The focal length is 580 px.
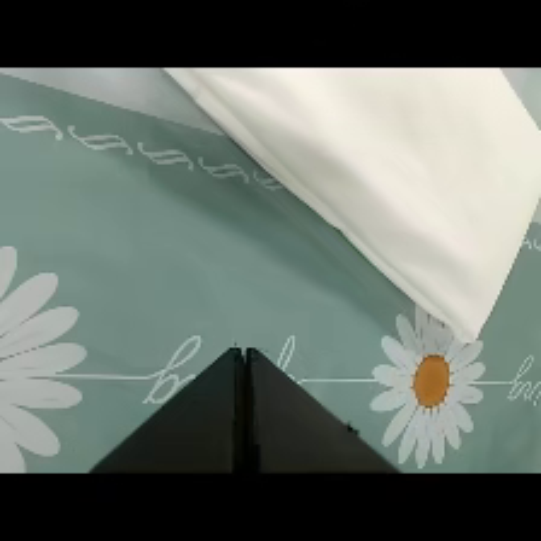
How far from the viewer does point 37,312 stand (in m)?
0.271

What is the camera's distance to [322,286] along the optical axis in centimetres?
36.3

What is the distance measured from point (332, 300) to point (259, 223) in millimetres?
72

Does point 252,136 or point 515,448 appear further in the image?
point 515,448

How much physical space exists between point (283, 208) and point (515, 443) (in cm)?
29.9

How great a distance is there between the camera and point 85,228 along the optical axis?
282mm

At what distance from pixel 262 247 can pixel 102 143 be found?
0.107 meters

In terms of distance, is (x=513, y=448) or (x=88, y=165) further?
(x=513, y=448)

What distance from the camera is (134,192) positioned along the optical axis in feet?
0.966

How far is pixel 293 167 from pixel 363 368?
0.141 metres

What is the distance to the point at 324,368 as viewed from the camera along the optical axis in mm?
366

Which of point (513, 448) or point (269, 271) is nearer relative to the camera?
point (269, 271)

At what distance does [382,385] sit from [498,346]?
0.423 ft

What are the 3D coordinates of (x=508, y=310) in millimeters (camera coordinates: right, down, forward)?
(206, 25, 467)

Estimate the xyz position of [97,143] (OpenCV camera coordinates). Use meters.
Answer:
(-0.075, -0.067, 0.283)

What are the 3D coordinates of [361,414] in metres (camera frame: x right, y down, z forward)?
(0.072, 0.089, 0.384)

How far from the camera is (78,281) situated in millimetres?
281

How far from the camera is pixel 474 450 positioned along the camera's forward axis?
1.478ft

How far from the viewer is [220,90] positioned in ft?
1.043

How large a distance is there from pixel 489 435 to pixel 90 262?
0.346 m

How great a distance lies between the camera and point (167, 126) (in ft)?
0.992
